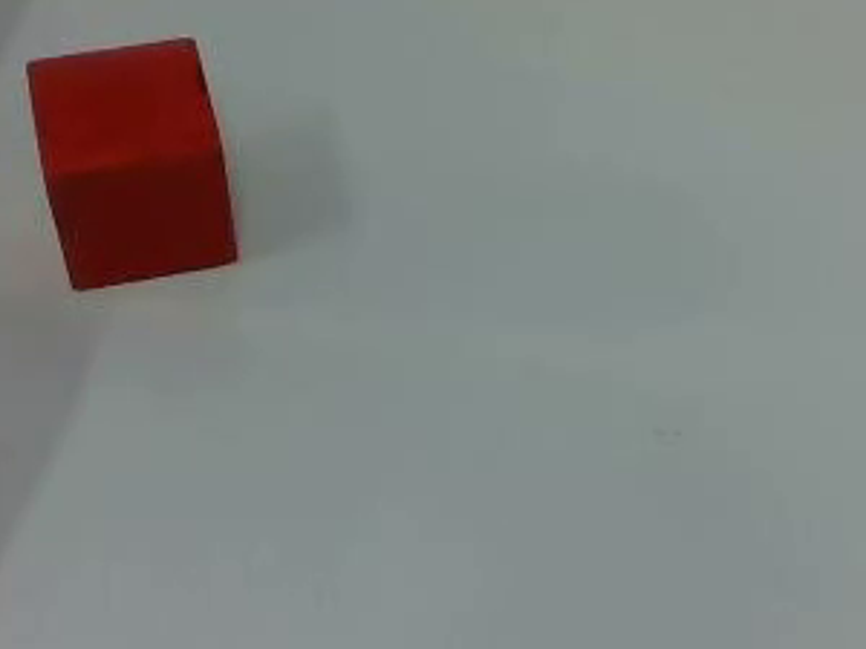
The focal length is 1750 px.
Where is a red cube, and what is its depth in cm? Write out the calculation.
Position in the image: (131, 160)
Edge pixels: (114, 49), (152, 277)
Apparent size = √((152 − 114)² + (277 − 49)²) = 231 px
True size ≈ 6.7 cm
Distance from the camera = focal length × true size ÷ apparent size = 1750 × 6.7 ÷ 231 = 50.8 cm
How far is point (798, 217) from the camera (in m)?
0.541
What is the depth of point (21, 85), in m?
0.576
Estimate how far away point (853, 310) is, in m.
0.516
